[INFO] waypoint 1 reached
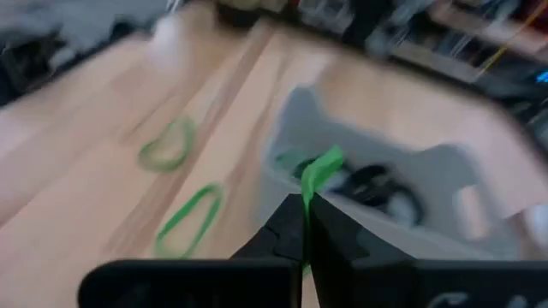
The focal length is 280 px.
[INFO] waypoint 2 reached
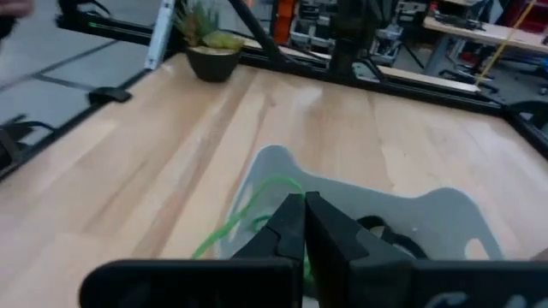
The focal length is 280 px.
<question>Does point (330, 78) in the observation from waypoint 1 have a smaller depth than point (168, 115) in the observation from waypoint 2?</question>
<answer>No.</answer>
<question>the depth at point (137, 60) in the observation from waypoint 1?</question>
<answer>Roughly 36.8 cm.</answer>
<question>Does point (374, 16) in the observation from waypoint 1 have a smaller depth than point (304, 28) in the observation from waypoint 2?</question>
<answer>Yes.</answer>
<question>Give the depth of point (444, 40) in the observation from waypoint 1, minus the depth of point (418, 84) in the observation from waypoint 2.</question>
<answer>154.4 cm.</answer>
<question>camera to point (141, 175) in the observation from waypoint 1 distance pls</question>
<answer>Roughly 24.6 cm.</answer>
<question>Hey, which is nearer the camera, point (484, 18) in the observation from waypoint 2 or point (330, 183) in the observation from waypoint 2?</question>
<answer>Point (330, 183) in the observation from waypoint 2.</answer>
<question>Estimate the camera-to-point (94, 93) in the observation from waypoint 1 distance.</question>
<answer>Roughly 30.2 cm.</answer>
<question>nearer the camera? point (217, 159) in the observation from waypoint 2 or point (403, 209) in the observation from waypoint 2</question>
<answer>Point (403, 209) in the observation from waypoint 2.</answer>
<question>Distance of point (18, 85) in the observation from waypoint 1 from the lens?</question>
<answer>Roughly 26.1 cm.</answer>
